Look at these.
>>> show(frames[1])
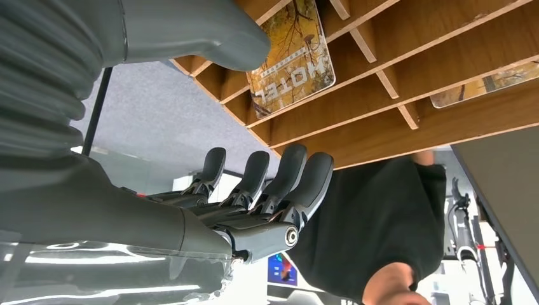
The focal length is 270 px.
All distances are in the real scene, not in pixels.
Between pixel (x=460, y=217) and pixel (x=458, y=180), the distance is 26cm.
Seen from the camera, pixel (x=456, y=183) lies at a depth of 180cm.
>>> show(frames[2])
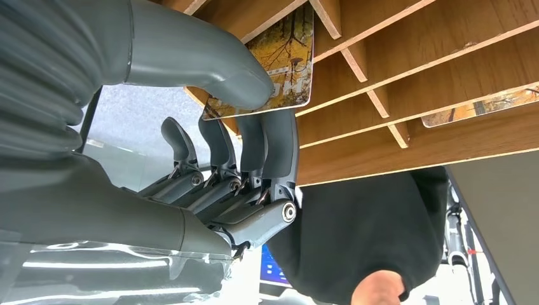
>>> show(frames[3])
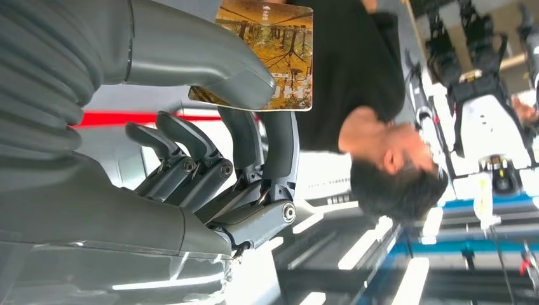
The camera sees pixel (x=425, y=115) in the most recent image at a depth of 179cm.
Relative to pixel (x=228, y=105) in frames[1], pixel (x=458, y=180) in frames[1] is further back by 163cm.
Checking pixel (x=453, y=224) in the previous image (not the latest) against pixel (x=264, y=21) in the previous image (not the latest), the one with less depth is pixel (x=264, y=21) in the previous image (not the latest).
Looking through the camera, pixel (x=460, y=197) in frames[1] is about 175cm away.
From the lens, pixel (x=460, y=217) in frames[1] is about 169cm away.
